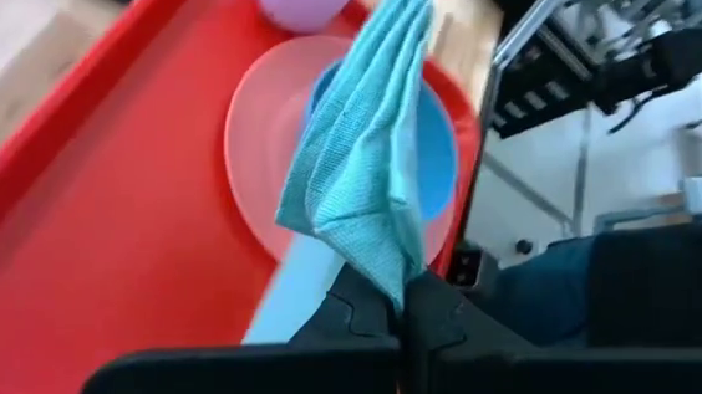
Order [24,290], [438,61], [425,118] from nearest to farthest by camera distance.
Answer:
[24,290] < [425,118] < [438,61]

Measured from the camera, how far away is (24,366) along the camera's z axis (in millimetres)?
241

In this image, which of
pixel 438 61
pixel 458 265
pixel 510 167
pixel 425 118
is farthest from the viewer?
pixel 510 167

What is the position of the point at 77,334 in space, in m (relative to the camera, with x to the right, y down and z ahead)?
(-0.176, 0.089, 0.258)

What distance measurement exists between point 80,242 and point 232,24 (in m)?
0.225

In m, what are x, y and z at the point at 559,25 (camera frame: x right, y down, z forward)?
(0.317, -0.261, 0.604)

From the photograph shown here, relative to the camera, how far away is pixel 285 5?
350 mm

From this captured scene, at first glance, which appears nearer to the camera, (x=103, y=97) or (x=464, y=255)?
(x=103, y=97)

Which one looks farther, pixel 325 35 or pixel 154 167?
pixel 325 35

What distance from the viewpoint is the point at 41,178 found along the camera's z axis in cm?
26.7

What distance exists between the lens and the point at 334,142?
0.307 feet

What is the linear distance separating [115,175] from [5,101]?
0.264 feet

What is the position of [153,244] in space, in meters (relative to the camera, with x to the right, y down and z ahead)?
(-0.144, 0.034, 0.294)

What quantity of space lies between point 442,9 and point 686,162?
3520 millimetres

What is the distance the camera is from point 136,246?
0.288 metres

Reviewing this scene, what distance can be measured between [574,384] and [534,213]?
211.2cm

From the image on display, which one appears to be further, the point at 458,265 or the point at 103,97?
the point at 458,265

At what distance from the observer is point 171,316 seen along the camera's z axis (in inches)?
11.37

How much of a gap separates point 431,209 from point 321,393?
33.0 centimetres

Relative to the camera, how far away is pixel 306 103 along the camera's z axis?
1.268ft

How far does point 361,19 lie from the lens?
0.433 m

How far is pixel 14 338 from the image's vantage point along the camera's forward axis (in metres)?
0.242

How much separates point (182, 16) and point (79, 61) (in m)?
0.091
